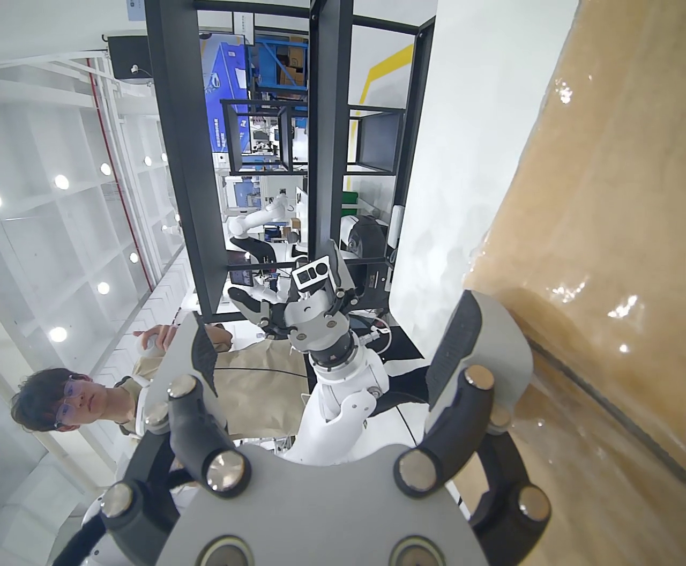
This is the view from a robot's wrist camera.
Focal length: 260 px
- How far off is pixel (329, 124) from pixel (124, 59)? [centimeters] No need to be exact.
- They're about 326 cm apart.
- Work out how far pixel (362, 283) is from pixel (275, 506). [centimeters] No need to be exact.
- About 149 cm, straight-line.
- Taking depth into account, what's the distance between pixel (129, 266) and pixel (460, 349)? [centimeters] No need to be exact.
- Roughly 564 cm in a straight line.
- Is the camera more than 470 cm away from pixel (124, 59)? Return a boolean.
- False
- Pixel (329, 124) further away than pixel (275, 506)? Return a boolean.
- True
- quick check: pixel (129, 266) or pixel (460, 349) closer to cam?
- Going with pixel (460, 349).
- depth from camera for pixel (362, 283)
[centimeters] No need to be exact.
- Depth: 153 cm.
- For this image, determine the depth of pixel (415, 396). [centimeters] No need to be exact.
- It's 102 cm away.
